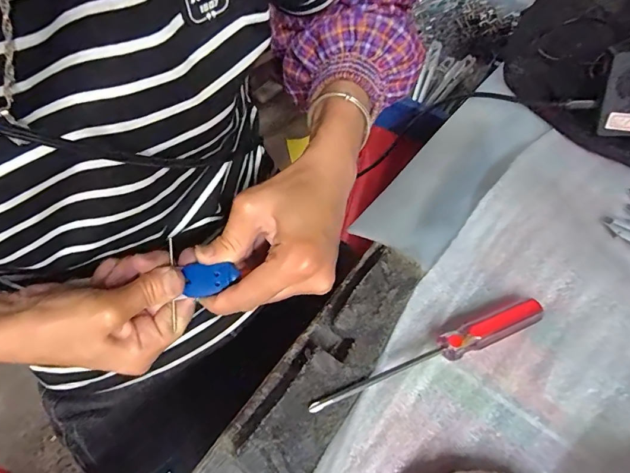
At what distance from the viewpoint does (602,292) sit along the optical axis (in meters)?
0.295

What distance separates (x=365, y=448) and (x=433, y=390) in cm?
5.9

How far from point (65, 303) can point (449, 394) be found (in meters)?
0.242

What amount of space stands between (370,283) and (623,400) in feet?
0.562

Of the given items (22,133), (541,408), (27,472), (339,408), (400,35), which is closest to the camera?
(22,133)

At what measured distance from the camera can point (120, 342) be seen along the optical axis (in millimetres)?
238

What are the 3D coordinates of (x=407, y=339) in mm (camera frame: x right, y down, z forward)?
(65, 72, 288)

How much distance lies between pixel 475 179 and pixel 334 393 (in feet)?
0.769

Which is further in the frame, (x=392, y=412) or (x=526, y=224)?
(x=526, y=224)

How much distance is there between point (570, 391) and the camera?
272 mm

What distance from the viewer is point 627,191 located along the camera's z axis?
383 mm

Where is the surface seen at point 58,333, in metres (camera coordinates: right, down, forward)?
(-0.143, 0.054, 0.219)

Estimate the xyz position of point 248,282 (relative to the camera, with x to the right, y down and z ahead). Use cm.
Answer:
(-4.0, 2.7, 23.7)

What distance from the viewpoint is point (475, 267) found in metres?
0.322

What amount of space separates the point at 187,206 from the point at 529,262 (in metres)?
0.267

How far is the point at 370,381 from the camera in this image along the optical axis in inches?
9.98

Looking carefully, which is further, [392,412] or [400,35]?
[400,35]

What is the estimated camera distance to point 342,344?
28.3cm

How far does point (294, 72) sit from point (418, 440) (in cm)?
30.0

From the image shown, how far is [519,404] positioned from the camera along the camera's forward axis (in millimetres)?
268

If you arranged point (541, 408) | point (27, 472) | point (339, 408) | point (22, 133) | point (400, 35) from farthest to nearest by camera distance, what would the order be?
1. point (27, 472)
2. point (400, 35)
3. point (541, 408)
4. point (339, 408)
5. point (22, 133)

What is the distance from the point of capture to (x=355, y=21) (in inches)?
11.68

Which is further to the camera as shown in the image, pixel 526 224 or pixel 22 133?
pixel 526 224
